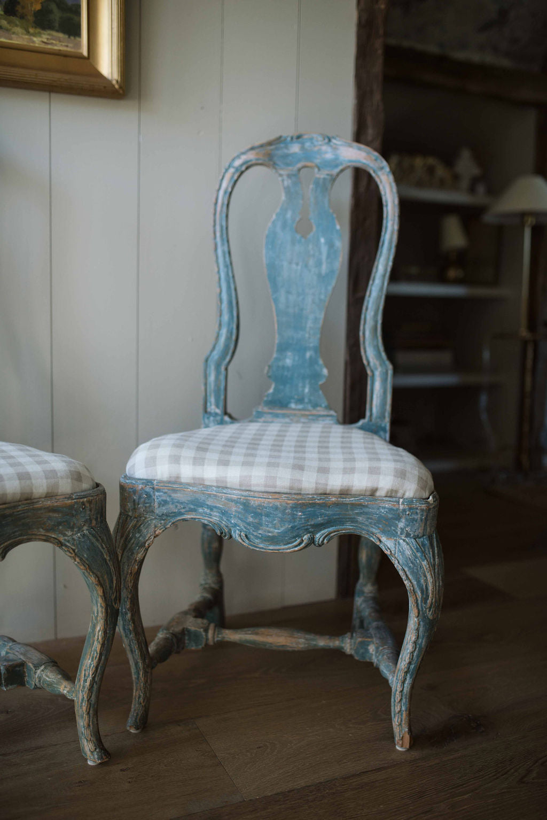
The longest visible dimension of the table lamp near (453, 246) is 0.23 m.
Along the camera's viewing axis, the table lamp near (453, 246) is 3.40 m out.
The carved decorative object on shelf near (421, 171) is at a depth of 3.32 m.
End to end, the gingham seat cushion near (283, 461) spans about 0.47 m.
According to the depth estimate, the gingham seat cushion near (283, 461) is 1.56 m from the camera.
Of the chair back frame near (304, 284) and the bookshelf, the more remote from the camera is the bookshelf.
